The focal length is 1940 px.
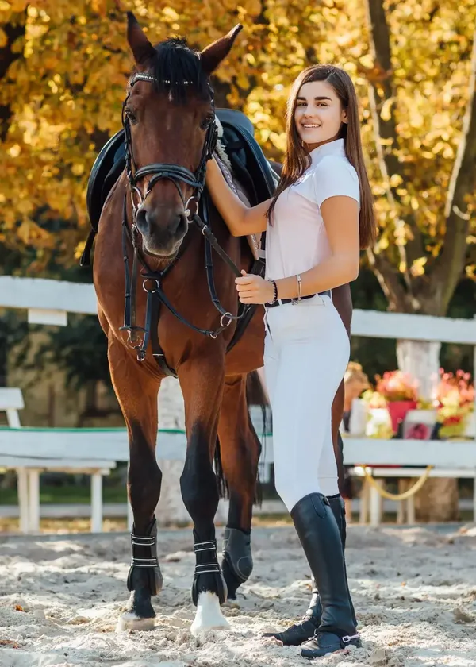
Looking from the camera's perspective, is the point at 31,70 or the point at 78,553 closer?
the point at 78,553

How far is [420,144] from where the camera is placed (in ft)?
69.1

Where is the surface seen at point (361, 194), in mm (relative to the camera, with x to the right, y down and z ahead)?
(412, -465, 6488)

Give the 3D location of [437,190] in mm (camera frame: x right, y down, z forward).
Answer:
(2206, -1583, 21460)

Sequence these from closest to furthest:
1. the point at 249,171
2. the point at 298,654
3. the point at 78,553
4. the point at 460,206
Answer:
1. the point at 298,654
2. the point at 249,171
3. the point at 78,553
4. the point at 460,206

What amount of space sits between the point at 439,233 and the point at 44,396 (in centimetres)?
2059

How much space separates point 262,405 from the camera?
11.6 metres

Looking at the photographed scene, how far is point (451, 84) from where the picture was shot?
68.3ft

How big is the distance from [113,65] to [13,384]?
71.7ft

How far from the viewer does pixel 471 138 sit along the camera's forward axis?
19.0 m

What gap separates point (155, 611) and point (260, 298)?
2.30 metres

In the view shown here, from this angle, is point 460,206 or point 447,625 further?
point 460,206

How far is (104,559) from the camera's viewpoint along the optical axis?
11086mm

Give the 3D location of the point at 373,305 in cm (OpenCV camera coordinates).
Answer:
(234, -49, 3353)

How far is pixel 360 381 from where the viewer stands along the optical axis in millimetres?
16095

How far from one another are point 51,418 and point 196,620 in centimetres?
3442

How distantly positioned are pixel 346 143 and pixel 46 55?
909cm

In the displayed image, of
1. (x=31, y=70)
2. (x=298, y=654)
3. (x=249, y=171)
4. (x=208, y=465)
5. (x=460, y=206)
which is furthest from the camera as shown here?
(x=460, y=206)

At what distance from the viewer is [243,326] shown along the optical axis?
803cm

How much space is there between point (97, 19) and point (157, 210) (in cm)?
952

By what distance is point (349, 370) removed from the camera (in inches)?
666

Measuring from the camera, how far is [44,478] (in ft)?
122
